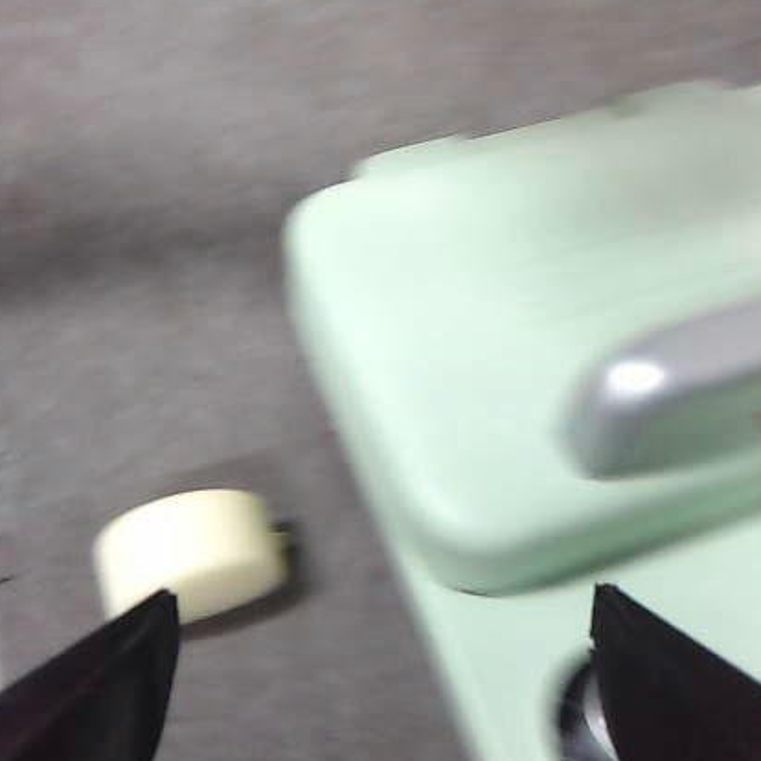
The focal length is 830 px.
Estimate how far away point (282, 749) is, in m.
0.286
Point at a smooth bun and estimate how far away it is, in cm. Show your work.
Location: (188, 554)
Edge pixels: (98, 580), (278, 535)
Span in the image = √((278 - 98)² + (580 - 535)²) = 186 px
True span ≈ 6.5 cm
Distance from the camera = focal length · true span / span in the image = 830 · 6.5 / 186 = 29.0 cm
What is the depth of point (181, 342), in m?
0.385
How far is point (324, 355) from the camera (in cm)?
29.8
